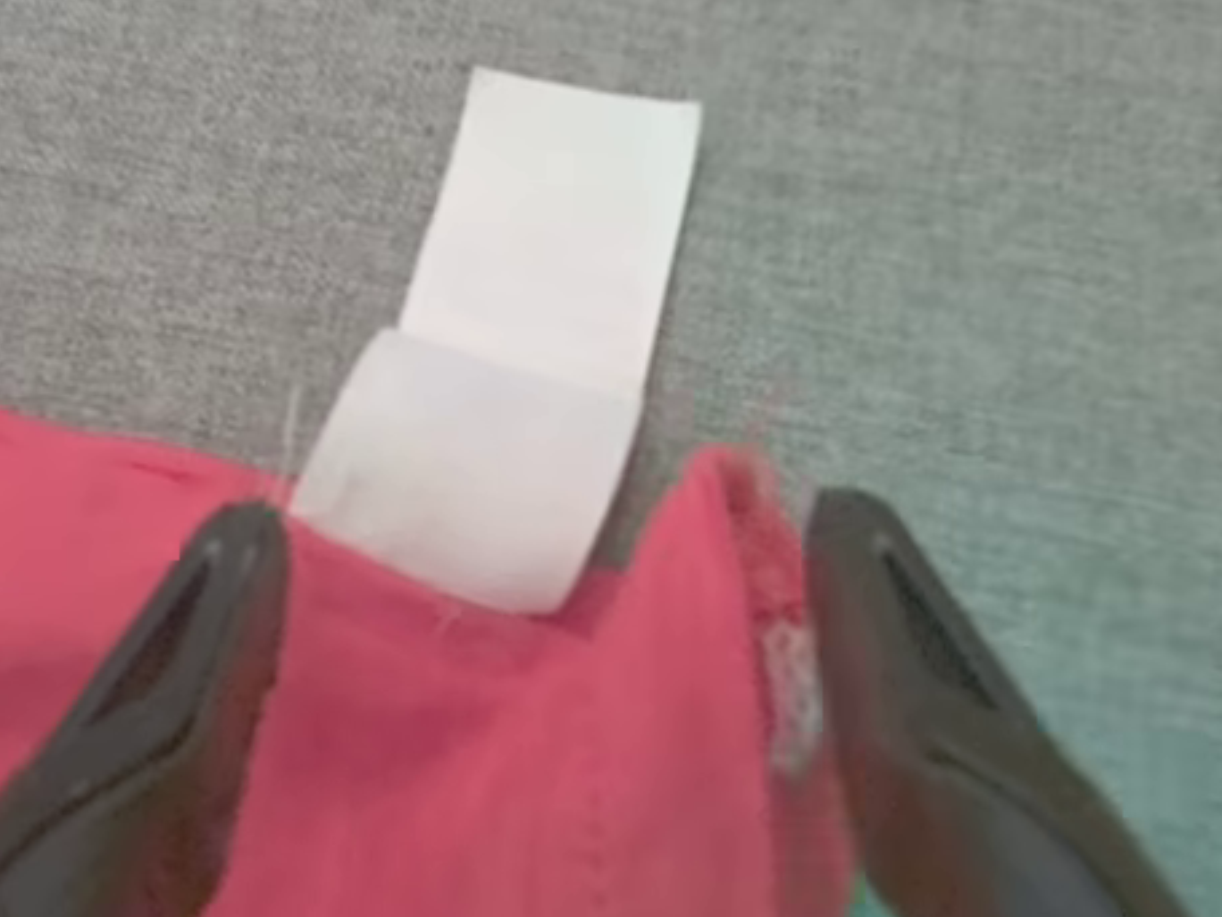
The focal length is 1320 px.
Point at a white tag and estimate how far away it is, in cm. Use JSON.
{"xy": [470, 454], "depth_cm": 12.2}
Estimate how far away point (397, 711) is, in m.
0.116
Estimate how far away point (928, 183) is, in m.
0.138
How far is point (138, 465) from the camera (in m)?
0.126
